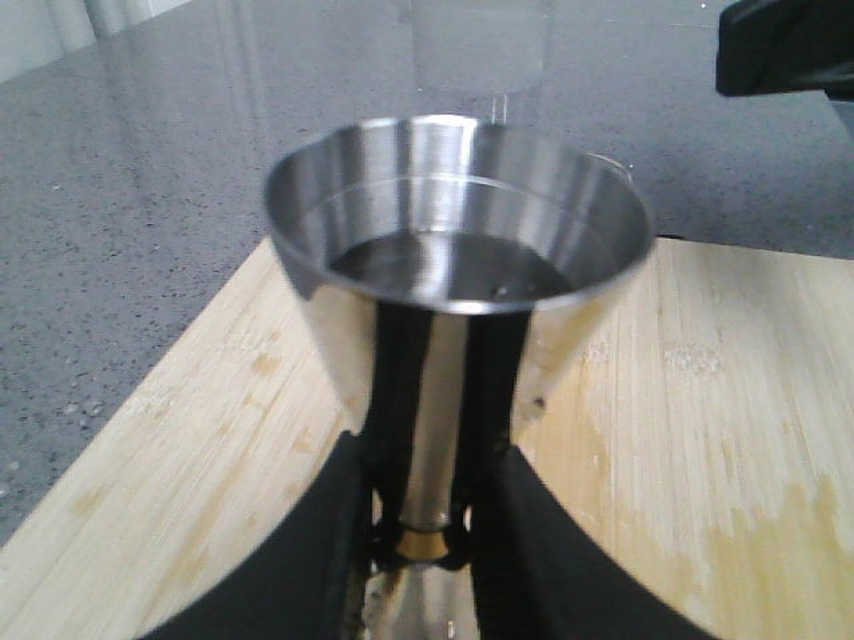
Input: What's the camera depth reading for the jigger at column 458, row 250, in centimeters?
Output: 10.3
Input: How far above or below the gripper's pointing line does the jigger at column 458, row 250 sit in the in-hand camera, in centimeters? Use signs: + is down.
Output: -4.2
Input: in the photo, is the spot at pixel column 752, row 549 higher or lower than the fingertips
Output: lower
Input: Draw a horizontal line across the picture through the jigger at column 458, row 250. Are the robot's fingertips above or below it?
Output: below
